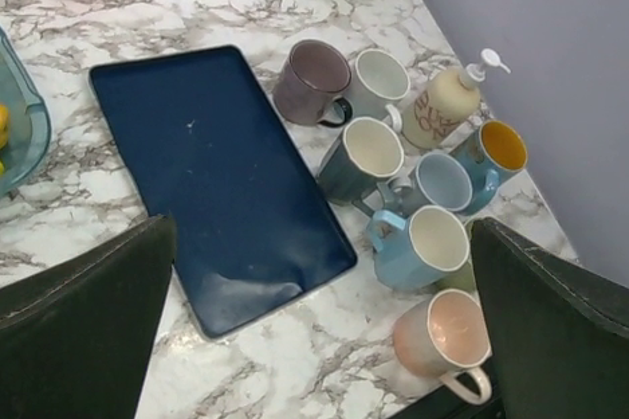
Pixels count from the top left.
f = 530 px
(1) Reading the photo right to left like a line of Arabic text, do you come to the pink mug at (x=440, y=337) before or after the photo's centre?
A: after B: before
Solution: B
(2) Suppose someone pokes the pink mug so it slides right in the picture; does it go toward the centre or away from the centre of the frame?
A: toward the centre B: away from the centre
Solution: B
